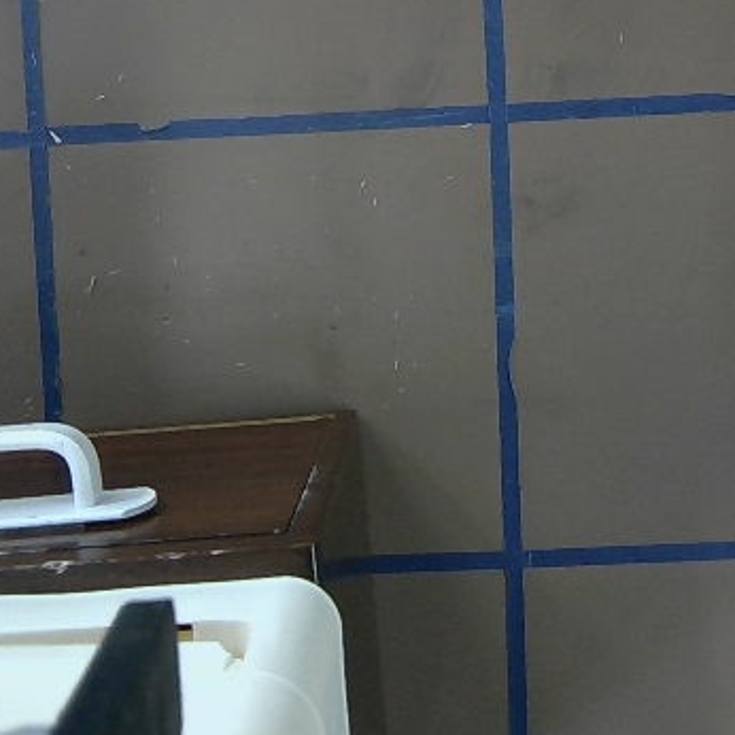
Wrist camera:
**So is the long white bar handle at x=88, y=504 left of the fingers, or right of them?
A: left B: right**
A

**Report the depth value at the long white bar handle at x=88, y=504.
A: 36.3 cm B: 59.1 cm C: 96.2 cm D: 156.8 cm**
A

